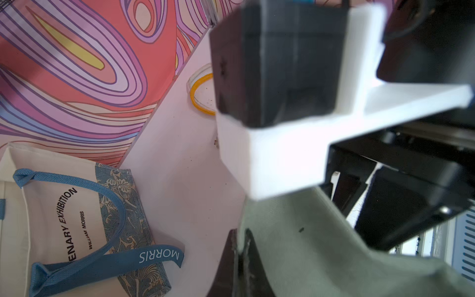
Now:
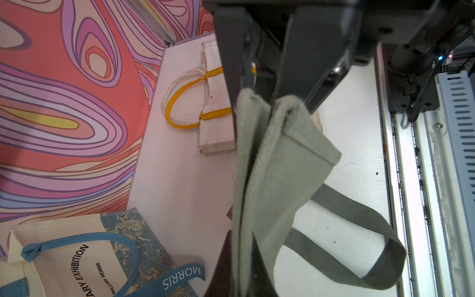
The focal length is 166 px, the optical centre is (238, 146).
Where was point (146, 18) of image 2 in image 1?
out of view
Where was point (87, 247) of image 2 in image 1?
[75, 192]
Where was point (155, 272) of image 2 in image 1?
[133, 242]
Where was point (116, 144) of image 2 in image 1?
[132, 101]
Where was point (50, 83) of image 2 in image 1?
[92, 14]
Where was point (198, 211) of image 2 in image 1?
[193, 198]
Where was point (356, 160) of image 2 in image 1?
hidden
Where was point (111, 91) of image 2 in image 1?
[145, 47]
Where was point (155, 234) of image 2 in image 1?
[142, 203]
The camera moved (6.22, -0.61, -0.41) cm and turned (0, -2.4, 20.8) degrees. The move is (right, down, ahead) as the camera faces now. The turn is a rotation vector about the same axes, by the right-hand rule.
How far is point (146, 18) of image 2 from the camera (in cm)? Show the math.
Match in image 1: out of view, so can't triangulate
Depth by eye ≈ 66.0 cm
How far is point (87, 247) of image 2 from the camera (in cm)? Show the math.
Match in image 1: (75, 192)
Lens distortion: small, but non-square pixels can throw off triangulation
Depth by eye ≈ 37.1 cm
